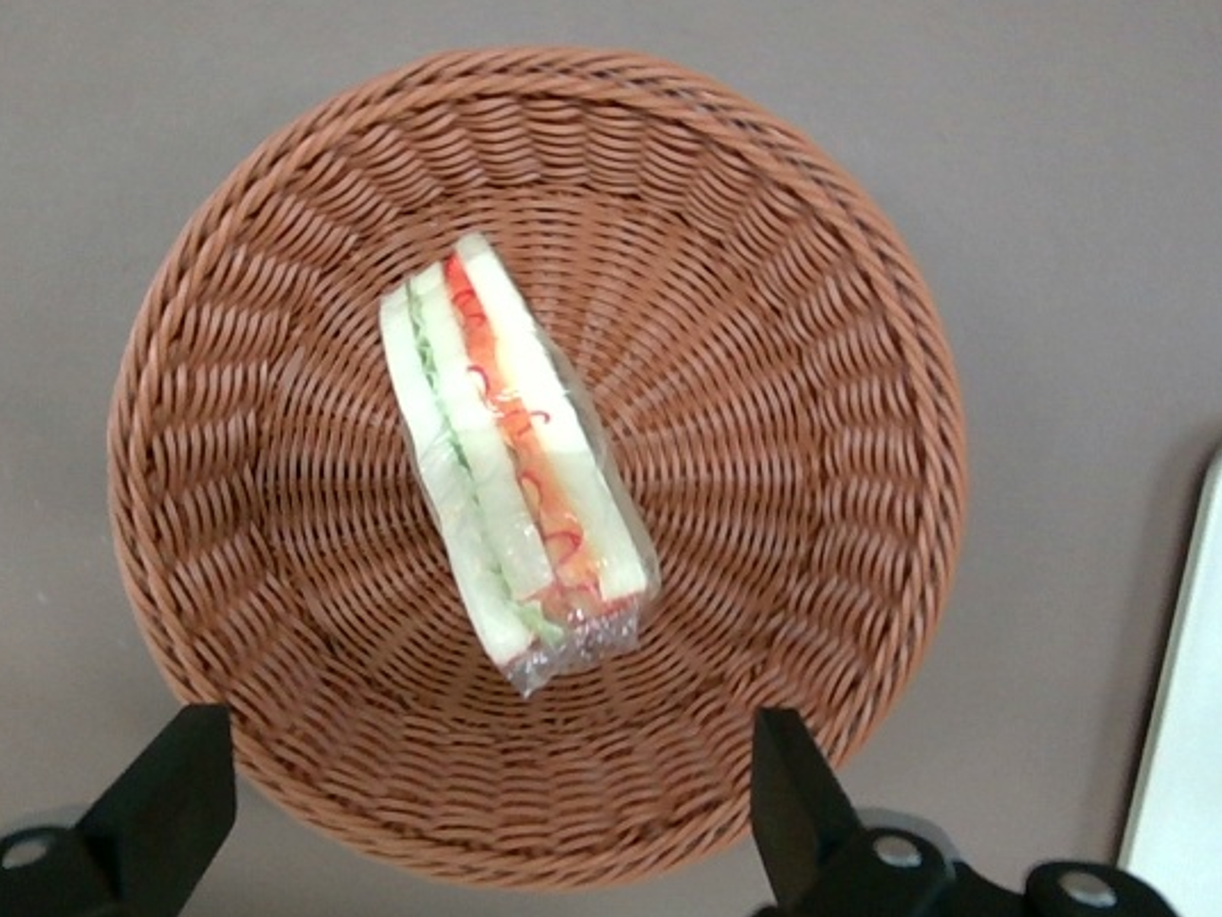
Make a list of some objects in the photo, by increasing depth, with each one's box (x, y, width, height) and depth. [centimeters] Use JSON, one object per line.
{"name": "wrapped sandwich", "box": [381, 233, 278, 463], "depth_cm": 23.2}
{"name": "brown wicker basket", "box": [109, 48, 855, 842], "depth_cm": 33.7}

